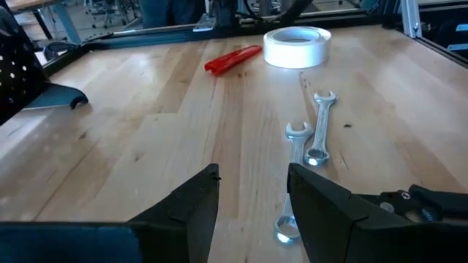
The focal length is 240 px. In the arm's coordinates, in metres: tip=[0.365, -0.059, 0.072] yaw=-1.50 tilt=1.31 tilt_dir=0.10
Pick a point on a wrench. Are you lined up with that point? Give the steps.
Wrench: at (287, 230)
Where the gripper would land if lowered vertically: (263, 261)
Error right in the image ≈ 0.020 m
Error up in the image ≈ 0.021 m
Image right, in the arm's axes = (cos(yaw), sin(yaw)) = (cos(-1.50), sin(-1.50)) = (0.071, -0.997)
Image up, in the arm's axes = (-sin(yaw), cos(yaw)) = (0.997, 0.071)
Move = error right * image right + error up * image up = 0.020 * (0.071, -0.997) + 0.021 * (0.997, 0.071) = (0.022, -0.018) m
Goal = tip + move = (0.365, -0.059) + (0.022, -0.018) = (0.387, -0.077) m
Length of the move = sqrt(0.022^2 + (-0.018)^2) = 0.028 m
Lined up (within 0.02 m)? 0.028 >= 0.02, so no
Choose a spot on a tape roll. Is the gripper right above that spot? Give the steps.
Tape roll: at (296, 44)
Where the gripper would land if lowered vertically: (263, 261)
Error right in the image ≈ 0.084 m
Error up in the image ≈ 0.308 m
Image right, in the arm's axes = (cos(yaw), sin(yaw)) = (cos(-1.50), sin(-1.50)) = (0.071, -0.997)
Image up, in the arm's axes = (-sin(yaw), cos(yaw)) = (0.997, 0.071)
Move = error right * image right + error up * image up = 0.084 * (0.071, -0.997) + 0.308 * (0.997, 0.071) = (0.313, -0.062) m
Goal = tip + move = (0.365, -0.059) + (0.313, -0.062) = (0.678, -0.121) m
Length of the move = sqrt(0.313^2 + (-0.062)^2) = 0.319 m
Lined up (within 0.02 m)? 0.319 >= 0.02, so no
